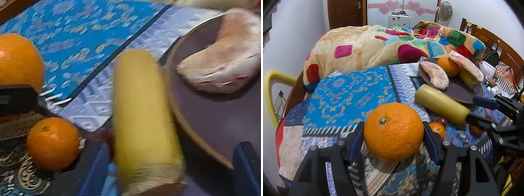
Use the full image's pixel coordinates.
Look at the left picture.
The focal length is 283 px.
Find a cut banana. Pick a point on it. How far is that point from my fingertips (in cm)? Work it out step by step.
Where the fingertips would meet: at (170, 158), depth ≈ 12.9 cm
Cut banana: at (145, 134), depth ≈ 14.0 cm
Ahead = object depth - fingertip depth = 14.0 - 12.9 = 1.1 cm
Right of the fingertips ≈ -1.3 cm
Down from the fingertips ≈ -0.9 cm
Total distance = sqrt(ahead^2 + right^2 + down^2) = sqrt(1.1^2 + (-1.3)^2 + (-0.9)^2) = 1.9 cm
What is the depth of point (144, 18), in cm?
29.9
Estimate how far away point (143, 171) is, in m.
0.124
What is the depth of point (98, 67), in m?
0.238
